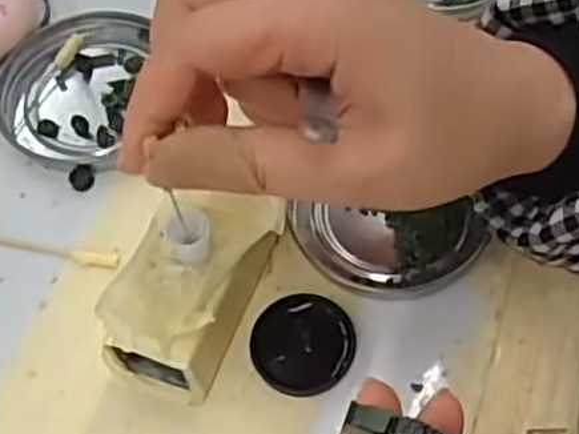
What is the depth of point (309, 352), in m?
0.292
